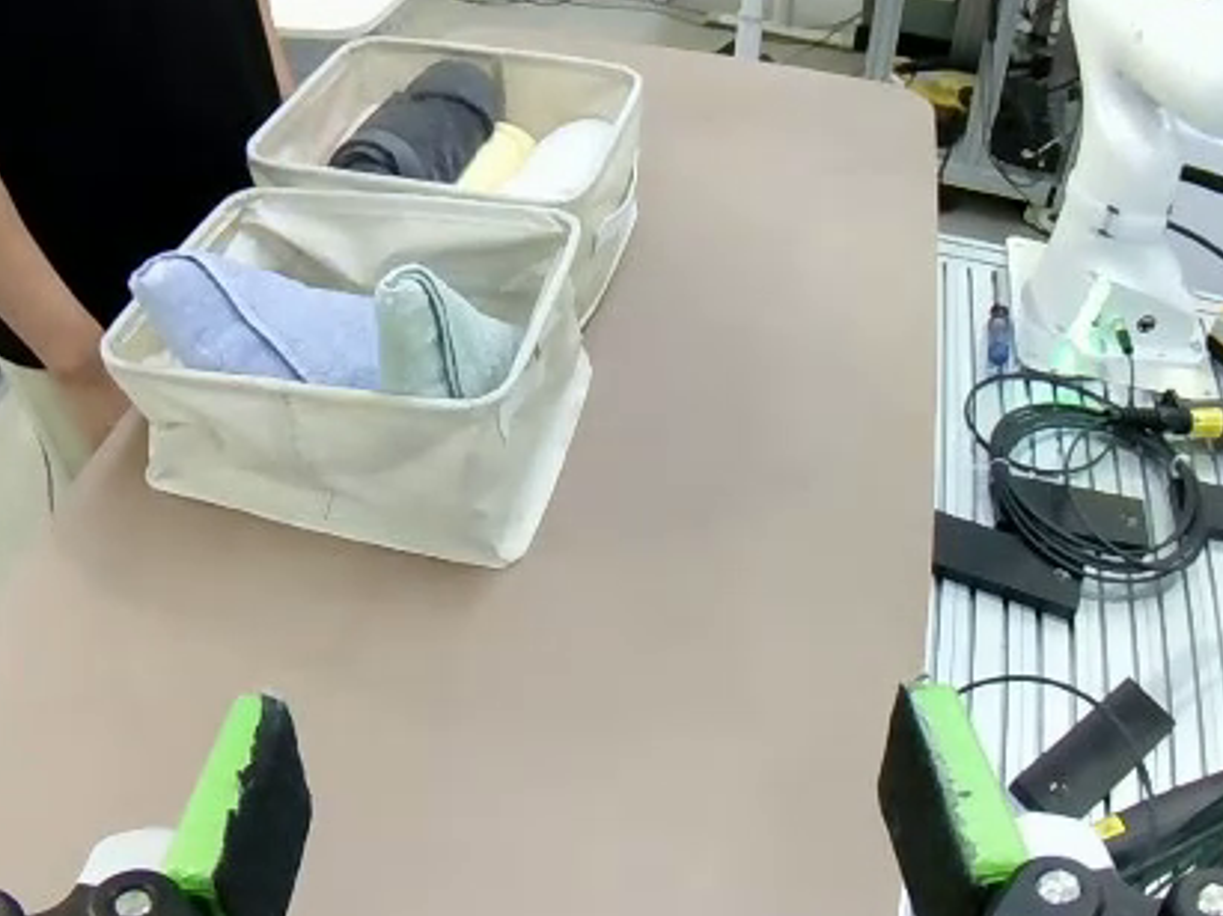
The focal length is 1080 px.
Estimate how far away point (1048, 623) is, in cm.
82.6
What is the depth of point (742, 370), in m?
0.822
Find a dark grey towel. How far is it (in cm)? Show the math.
Pixel: (429, 129)
Edges: (392, 99), (464, 171)
Size in pixels = sqrt((464 - 392)^2 + (171 - 99)^2) = 102 px
Real size: about 8.2 cm
Distance from the camera = focal length * real size / size in pixels = 1080 * 8.2 / 102 = 86.8 cm
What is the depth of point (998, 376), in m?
1.043
